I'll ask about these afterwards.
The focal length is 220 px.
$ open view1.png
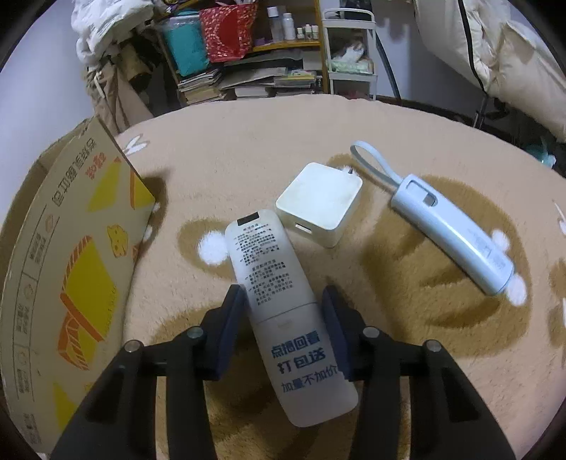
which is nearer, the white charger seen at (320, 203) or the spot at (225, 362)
the spot at (225, 362)

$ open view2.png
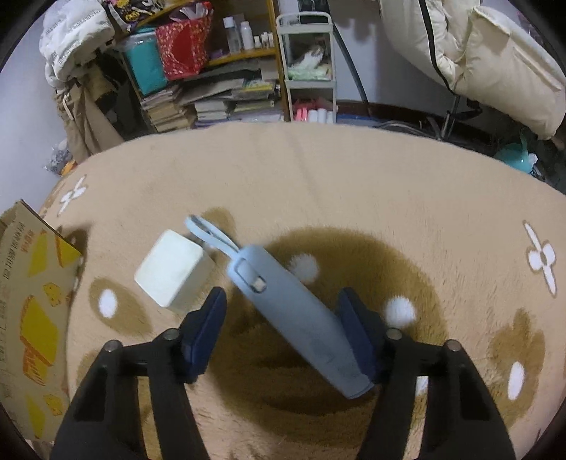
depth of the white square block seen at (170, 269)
0.132 meters

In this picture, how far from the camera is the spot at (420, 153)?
0.202 meters

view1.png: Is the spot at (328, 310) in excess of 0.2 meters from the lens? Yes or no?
no

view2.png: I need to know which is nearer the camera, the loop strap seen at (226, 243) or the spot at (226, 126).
the loop strap seen at (226, 243)

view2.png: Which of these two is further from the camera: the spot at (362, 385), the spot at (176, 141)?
the spot at (176, 141)

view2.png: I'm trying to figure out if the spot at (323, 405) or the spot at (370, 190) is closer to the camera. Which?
the spot at (323, 405)

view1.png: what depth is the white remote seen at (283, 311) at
0.109 meters

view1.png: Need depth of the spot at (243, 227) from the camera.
0.143 meters

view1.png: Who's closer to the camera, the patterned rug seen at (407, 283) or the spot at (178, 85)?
the patterned rug seen at (407, 283)

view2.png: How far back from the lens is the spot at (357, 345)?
0.078 meters

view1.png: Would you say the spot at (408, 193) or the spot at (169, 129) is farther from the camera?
the spot at (169, 129)

